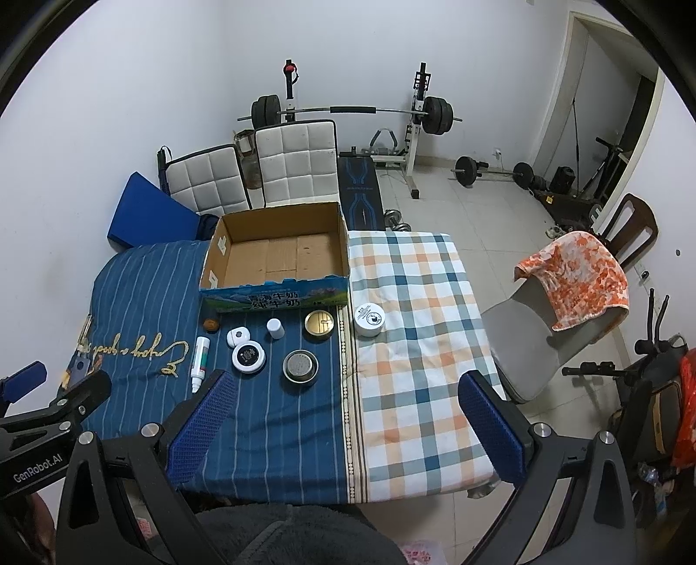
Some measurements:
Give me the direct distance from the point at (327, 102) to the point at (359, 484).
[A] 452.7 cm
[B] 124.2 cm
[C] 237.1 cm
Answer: [C] 237.1 cm
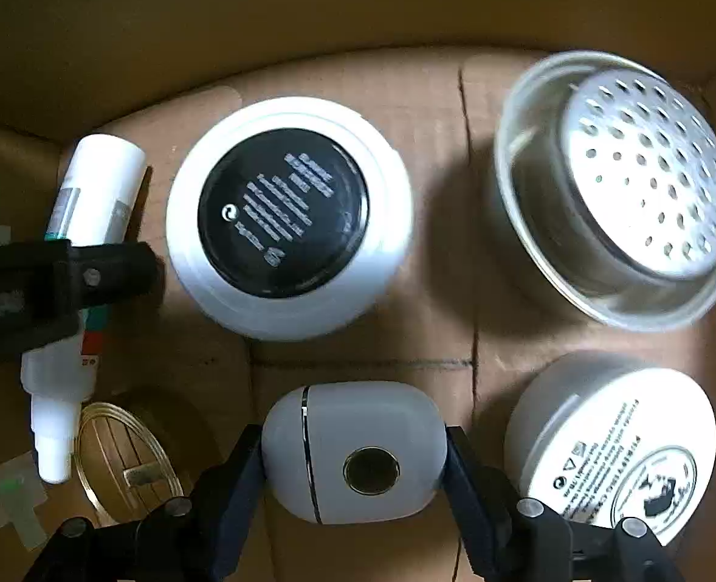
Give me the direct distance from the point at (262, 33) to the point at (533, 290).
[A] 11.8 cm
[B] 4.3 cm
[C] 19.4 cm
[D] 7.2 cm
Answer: [A] 11.8 cm
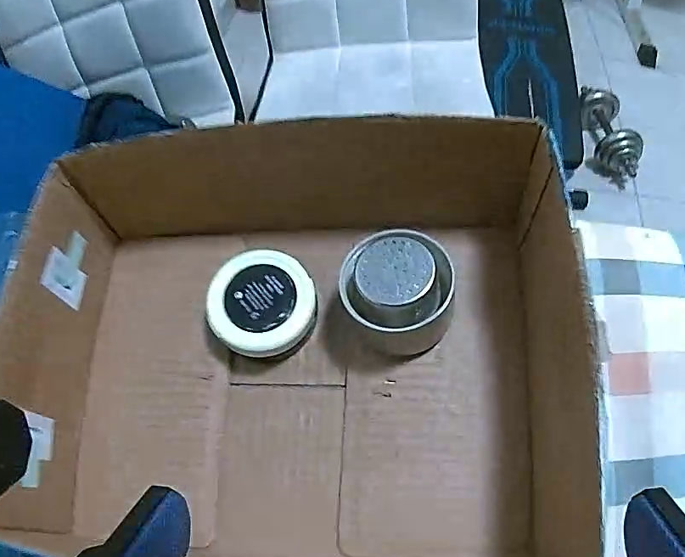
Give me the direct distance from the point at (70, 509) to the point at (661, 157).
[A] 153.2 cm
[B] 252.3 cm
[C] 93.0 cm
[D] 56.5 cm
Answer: [A] 153.2 cm
